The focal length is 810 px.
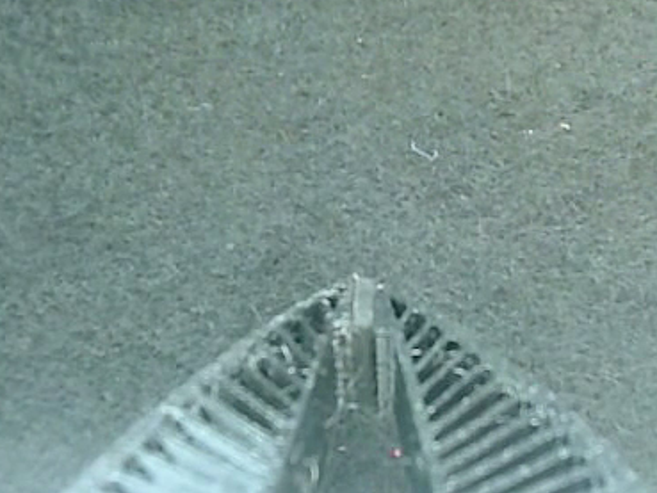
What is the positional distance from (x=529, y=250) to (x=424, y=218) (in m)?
0.019

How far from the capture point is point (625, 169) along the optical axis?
139 millimetres

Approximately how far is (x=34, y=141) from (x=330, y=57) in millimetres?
57

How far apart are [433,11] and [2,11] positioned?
81 millimetres

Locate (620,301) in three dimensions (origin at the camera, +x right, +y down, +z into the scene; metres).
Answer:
(0.051, 0.010, 0.139)

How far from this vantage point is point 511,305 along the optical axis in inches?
5.58

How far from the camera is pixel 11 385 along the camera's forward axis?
15.4cm

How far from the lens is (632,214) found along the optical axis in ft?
0.456

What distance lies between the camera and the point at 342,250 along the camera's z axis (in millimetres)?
146

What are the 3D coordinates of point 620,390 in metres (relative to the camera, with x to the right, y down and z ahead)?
(0.051, 0.025, 0.139)

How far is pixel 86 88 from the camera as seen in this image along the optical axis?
0.499ft

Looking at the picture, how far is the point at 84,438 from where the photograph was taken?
0.498ft

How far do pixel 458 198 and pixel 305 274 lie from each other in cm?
3.1

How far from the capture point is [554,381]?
0.141 m

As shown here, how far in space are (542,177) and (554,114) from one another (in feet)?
0.038

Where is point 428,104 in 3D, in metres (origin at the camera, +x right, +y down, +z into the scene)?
(0.018, -0.026, 0.144)

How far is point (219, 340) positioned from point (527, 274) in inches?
2.20

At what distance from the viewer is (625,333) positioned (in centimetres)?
13.9
